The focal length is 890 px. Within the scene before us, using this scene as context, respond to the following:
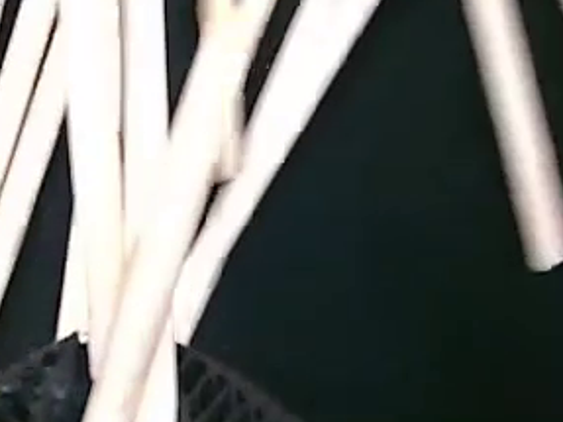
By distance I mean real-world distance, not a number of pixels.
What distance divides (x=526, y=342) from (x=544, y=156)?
36 mm

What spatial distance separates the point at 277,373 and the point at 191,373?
0.148 ft

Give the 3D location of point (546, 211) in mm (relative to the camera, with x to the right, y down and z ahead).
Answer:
(49, 0, 175)

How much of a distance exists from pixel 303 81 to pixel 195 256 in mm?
36

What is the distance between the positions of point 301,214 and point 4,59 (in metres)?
0.06

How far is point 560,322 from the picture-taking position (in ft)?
0.59

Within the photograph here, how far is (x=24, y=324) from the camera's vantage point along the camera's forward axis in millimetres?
154

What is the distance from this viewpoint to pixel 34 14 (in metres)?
0.15

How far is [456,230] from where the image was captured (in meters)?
0.17

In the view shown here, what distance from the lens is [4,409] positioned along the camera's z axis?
11.0 cm

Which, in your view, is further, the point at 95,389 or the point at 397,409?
the point at 397,409

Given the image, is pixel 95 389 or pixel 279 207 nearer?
pixel 95 389

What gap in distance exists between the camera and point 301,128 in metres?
0.16

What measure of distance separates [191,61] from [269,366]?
5.8 cm

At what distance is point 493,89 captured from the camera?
0.559ft

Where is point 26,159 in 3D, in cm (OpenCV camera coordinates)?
(-4.3, -0.9, 14.8)

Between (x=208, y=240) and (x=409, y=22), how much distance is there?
53mm

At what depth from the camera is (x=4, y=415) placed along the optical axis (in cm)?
10.9

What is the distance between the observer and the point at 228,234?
0.16 metres

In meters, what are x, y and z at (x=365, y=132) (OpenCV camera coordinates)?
(0.015, -0.014, 0.165)
